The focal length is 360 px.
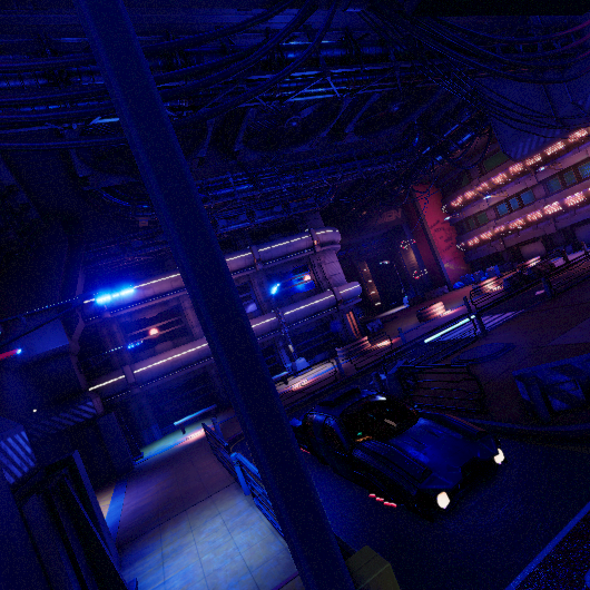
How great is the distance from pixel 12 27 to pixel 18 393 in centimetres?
1586

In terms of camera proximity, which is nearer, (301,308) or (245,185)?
(245,185)

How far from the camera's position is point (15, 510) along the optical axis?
4.16 metres

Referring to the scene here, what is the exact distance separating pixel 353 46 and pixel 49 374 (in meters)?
17.7

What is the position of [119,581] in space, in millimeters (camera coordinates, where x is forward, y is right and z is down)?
(6116, -3203, 5242)

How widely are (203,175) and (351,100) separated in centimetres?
846

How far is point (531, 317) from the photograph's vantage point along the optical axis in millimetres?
15436

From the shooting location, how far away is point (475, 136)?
2389 centimetres

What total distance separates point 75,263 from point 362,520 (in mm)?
17692

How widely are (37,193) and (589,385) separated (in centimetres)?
1969

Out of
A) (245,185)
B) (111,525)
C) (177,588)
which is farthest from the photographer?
(245,185)

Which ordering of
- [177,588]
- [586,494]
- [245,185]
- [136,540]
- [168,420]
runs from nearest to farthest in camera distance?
[586,494]
[177,588]
[136,540]
[245,185]
[168,420]

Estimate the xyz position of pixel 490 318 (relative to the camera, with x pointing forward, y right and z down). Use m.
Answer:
(19.30, 10.52, 1.36)

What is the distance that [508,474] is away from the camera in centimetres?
613

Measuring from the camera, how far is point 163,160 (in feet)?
5.46

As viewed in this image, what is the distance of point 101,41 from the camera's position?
5.49 feet

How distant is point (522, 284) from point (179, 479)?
2508 cm

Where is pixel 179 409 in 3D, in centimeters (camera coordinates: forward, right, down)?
(2181, -724, 721)

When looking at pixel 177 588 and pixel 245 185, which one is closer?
pixel 177 588

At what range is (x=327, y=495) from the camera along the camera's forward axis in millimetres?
7653

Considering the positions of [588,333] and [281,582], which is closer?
[281,582]

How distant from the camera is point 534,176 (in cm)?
3319

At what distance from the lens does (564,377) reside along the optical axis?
23.7 feet
